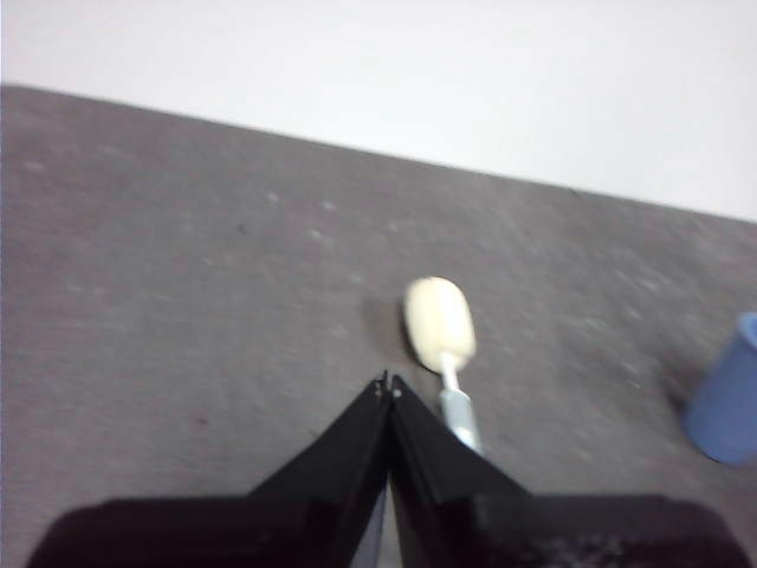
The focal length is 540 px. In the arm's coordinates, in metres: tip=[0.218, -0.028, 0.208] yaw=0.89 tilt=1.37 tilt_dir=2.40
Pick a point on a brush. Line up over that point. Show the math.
Brush: pixel (440, 333)
Spot straight below the gripper: below the image
Offset right in the image ≈ 0.082 m
Offset up in the image ≈ 0.248 m
Image right, in the arm's axes = (cos(yaw), sin(yaw)) = (cos(0.89), sin(0.89)) = (0.629, 0.777)
Image up, in the arm's axes = (-sin(yaw), cos(yaw)) = (-0.777, 0.629)
Move = offset right · image right + offset up · image up = 0.082 · (0.629, 0.777) + 0.248 · (-0.777, 0.629) = (-0.141, 0.220) m
New position = tip + move = (0.218, -0.028) + (-0.141, 0.220) = (0.077, 0.192) m
Distance to move = √((-0.141)² + 0.220²) = 0.261 m
Lined up already (within 0.02 m)? 0.261 ≥ 0.02, so no
